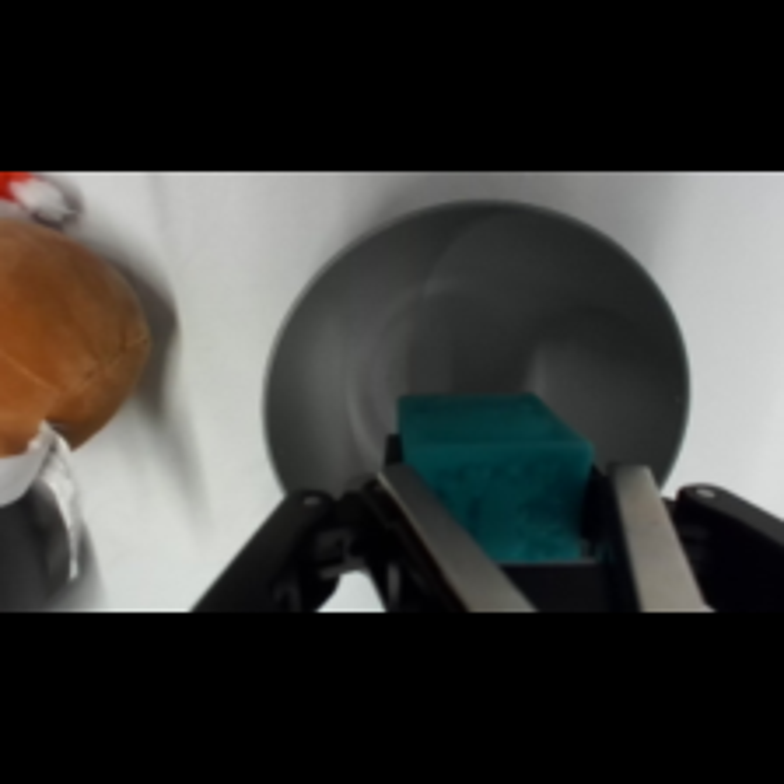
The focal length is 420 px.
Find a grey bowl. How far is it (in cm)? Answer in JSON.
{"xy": [351, 351], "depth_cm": 21.5}
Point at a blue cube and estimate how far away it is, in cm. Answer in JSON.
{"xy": [498, 477], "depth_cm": 11.9}
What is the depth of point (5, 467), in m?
0.152
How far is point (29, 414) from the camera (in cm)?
16.1
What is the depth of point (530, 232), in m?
0.166
